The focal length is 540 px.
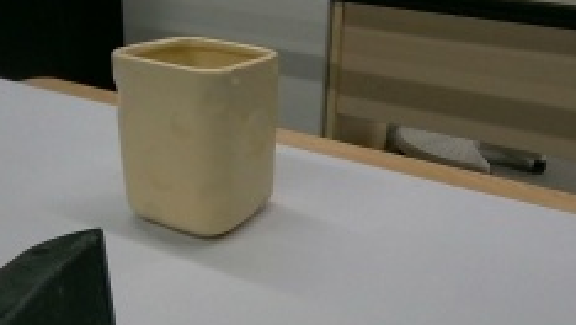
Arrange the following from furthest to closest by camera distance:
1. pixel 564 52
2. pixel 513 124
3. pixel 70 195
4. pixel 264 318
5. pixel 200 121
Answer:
pixel 513 124, pixel 564 52, pixel 70 195, pixel 200 121, pixel 264 318

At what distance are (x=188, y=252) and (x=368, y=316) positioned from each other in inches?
4.66

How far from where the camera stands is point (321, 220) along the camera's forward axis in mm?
371

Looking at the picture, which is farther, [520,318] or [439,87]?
[439,87]

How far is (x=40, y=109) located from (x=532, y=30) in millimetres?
1143

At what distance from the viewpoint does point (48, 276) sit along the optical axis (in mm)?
74

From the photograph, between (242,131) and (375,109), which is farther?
(375,109)

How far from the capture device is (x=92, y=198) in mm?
391

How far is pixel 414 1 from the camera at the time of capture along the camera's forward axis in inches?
44.43

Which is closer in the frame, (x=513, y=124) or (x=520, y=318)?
(x=520, y=318)

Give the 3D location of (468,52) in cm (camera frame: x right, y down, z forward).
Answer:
(46.9, -28.1, 138.8)

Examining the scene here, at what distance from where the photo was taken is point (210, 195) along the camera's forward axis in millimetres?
324

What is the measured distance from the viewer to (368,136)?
1949 mm

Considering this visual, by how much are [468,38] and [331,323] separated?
1.26 m

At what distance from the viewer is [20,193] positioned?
395 mm

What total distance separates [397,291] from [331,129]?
4.481 ft

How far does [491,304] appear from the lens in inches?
11.21

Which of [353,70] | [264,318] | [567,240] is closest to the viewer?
[264,318]

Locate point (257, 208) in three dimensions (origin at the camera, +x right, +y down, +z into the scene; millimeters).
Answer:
(-20, 31, 365)

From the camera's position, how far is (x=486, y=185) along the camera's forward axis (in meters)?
0.49

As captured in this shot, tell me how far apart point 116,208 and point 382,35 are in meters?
1.23

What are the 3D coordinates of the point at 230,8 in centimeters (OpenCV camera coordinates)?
(-16.9, -45.5, 165.9)

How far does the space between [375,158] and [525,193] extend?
0.15 m
